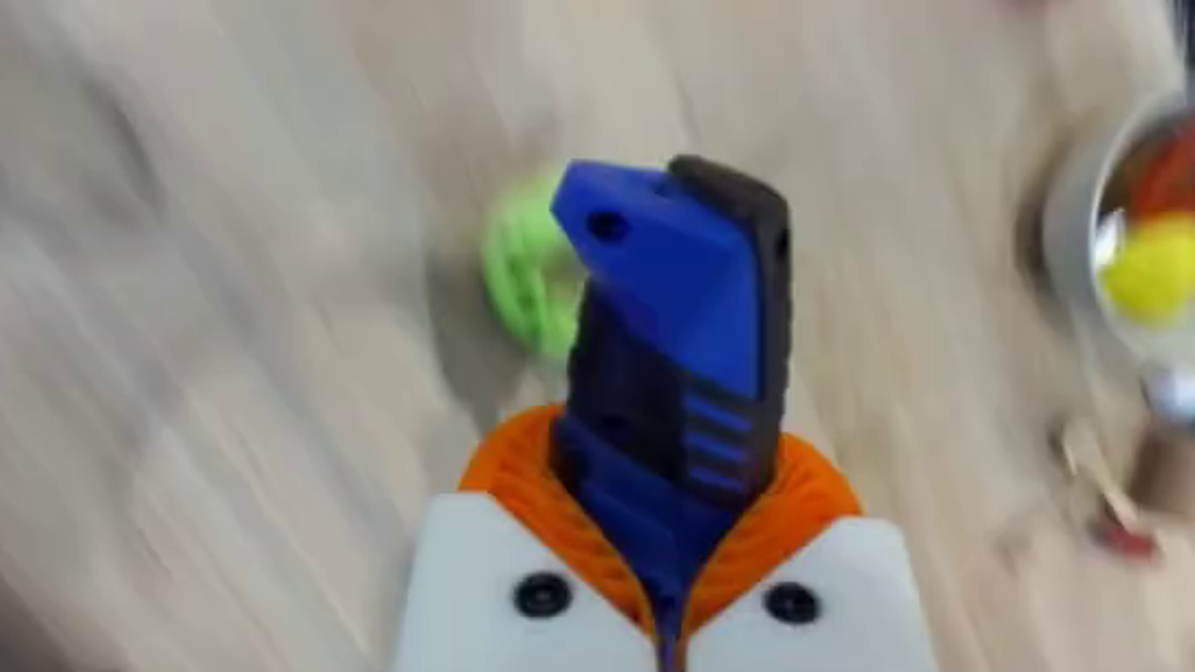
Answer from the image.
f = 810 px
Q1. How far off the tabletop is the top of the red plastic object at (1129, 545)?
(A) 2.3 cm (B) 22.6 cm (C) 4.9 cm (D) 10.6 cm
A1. A

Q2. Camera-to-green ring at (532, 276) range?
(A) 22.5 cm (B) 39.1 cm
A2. B

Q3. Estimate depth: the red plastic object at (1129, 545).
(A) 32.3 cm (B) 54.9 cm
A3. B

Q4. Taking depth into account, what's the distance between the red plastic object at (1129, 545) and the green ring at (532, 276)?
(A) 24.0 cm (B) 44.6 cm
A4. B

